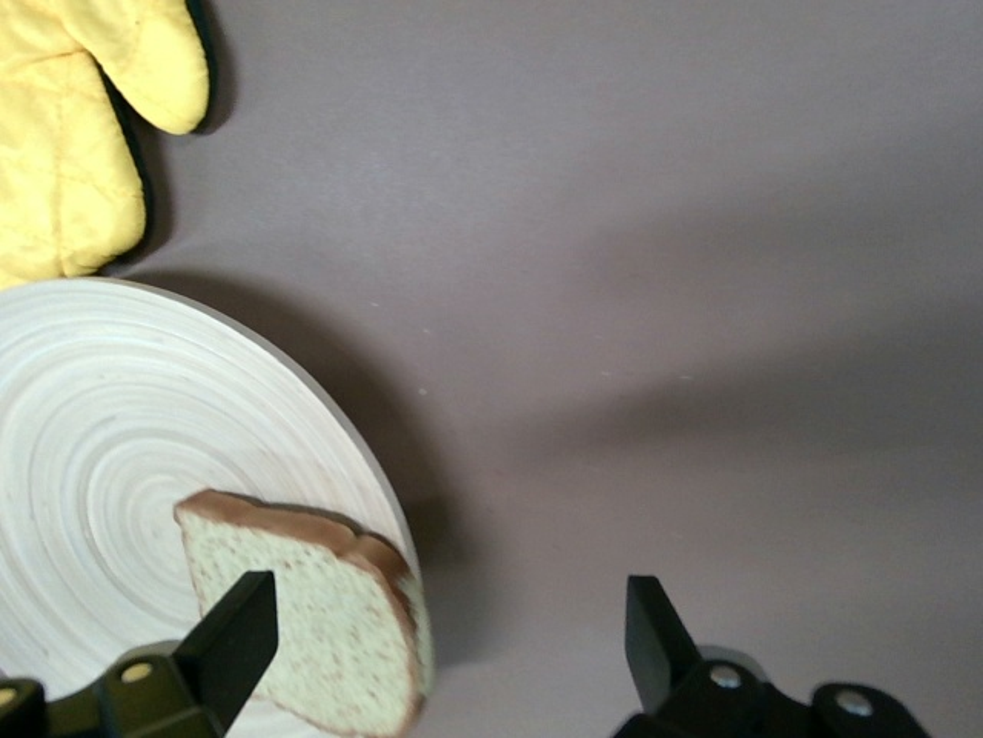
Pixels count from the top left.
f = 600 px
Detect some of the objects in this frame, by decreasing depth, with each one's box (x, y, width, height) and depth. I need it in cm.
1. white round plate: [0, 278, 418, 420], 30.4 cm
2. yellow oven mitt: [0, 0, 209, 289], 27.2 cm
3. bread slice: [174, 490, 259, 248], 27.1 cm

